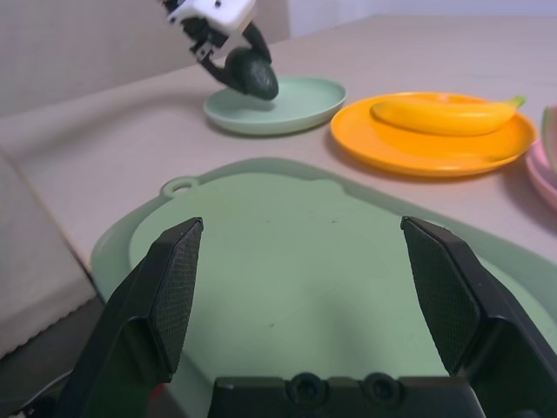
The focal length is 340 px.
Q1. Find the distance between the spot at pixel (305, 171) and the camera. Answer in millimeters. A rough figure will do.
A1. Approximately 331 mm.

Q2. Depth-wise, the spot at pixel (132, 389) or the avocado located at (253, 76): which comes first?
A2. The spot at pixel (132, 389), by the look of it.

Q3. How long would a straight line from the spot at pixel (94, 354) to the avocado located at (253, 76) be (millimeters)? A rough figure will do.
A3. Best guess: 382 mm.

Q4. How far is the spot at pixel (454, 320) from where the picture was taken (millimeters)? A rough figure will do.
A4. 88 mm.

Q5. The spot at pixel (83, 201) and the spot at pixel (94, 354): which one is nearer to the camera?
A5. Pretty sure it's the spot at pixel (94, 354).

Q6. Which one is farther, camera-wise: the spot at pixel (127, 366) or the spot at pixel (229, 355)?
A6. I'd go with the spot at pixel (229, 355).

